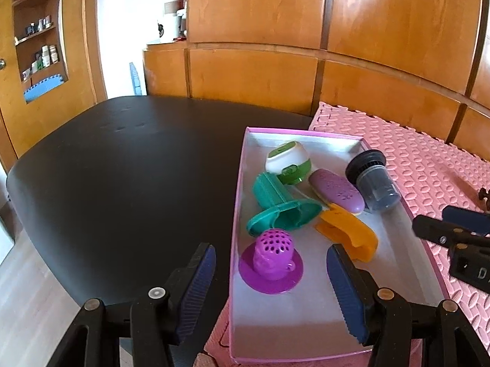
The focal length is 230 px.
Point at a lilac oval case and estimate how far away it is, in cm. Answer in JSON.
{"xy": [331, 187], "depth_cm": 25.4}
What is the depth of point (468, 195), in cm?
31.6
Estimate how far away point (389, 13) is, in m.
0.357
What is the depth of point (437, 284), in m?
0.162
